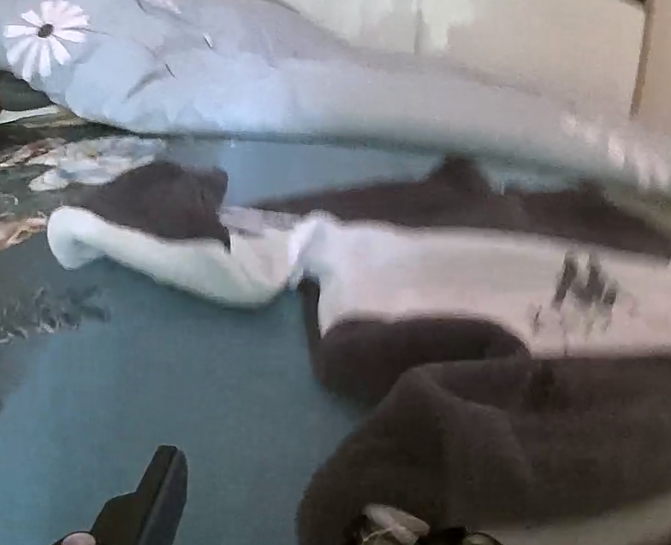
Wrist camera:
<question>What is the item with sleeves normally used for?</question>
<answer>Wearing on the upper body</answer>
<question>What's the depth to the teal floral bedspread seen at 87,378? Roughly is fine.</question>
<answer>about 0.21 m</answer>
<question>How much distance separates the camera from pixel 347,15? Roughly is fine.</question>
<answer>about 1.62 m</answer>
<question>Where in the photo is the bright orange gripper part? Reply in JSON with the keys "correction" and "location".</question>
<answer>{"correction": "the gripper part is black, not orange", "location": "bottom left"}</answer>
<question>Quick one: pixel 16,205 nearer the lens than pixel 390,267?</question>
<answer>no</answer>
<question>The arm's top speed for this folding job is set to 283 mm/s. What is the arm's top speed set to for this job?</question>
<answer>283 mm/s</answer>
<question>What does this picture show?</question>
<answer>A dark and white garment lies spread out on a blue-teal patterned bed cover, with a pale puffy cover behind it and a black gripper part at the lower left.</answer>
